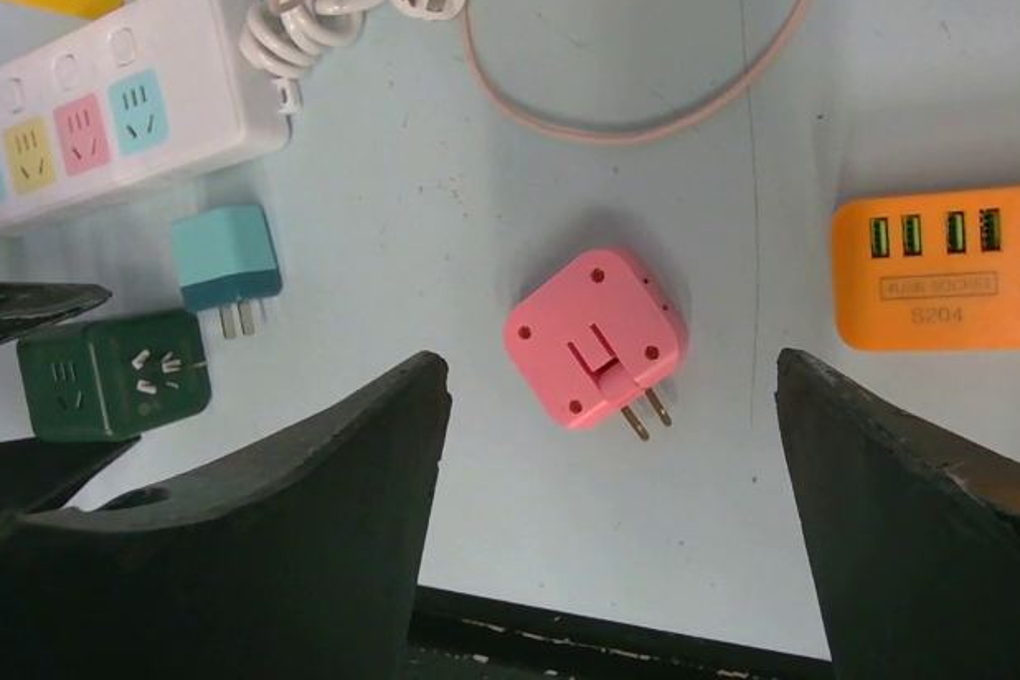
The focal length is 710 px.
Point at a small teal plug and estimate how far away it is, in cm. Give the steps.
Location: (225, 258)
Opposite edges: (181, 281), (276, 263)
Size in the image = sqrt((276 - 181)^2 + (281 - 263)^2) = 97 px
True size ≈ 4.4 cm
Distance = focal length * true size / size in the image = 710 * 4.4 / 97 = 32.2 cm
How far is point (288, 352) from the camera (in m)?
0.352
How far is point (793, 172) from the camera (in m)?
0.257
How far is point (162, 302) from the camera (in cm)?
37.9
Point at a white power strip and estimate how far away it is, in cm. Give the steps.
Location: (132, 106)
Opposite edges: (58, 41), (109, 201)
Size in the image = sqrt((109 - 58)^2 + (201 - 41)^2) = 168 px
True size ≈ 8.0 cm
Distance = focal length * true size / size in the image = 710 * 8.0 / 168 = 33.8 cm
